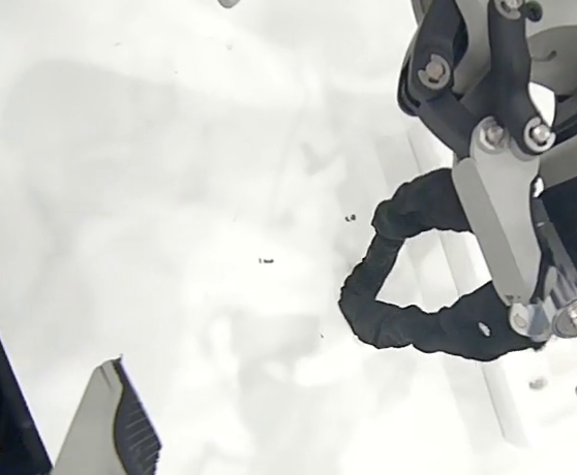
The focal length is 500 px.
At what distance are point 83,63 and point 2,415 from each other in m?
0.52

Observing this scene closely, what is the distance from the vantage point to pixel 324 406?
41.2cm

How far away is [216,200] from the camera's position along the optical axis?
1.441ft

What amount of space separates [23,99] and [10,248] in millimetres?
116

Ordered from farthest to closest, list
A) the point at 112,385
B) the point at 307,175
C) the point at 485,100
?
the point at 307,175
the point at 485,100
the point at 112,385

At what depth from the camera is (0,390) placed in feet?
2.42

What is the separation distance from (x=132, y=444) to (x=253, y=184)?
1.144 feet

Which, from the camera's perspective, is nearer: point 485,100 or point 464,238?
point 485,100

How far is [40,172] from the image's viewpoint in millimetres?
437

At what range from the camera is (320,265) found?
1.422 feet

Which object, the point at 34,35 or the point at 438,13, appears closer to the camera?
the point at 438,13

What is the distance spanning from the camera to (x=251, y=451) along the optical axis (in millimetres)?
403

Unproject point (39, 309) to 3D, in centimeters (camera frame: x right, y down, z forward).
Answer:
(-18.9, 5.7, 41.8)

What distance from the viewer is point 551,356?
0.40 m

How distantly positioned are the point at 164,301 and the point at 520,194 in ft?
1.10

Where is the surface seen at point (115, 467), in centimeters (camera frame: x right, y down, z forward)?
(-3.3, 4.3, 9.4)

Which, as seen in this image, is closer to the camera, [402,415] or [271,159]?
[402,415]

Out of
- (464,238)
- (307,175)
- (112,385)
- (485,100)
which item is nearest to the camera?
(112,385)

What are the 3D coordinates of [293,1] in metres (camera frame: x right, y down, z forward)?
(0.006, -0.203, 0.474)

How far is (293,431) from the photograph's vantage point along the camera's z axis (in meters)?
0.41

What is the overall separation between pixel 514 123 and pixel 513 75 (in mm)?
12

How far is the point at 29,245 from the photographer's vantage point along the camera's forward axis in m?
0.43

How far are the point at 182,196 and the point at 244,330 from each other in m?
0.12
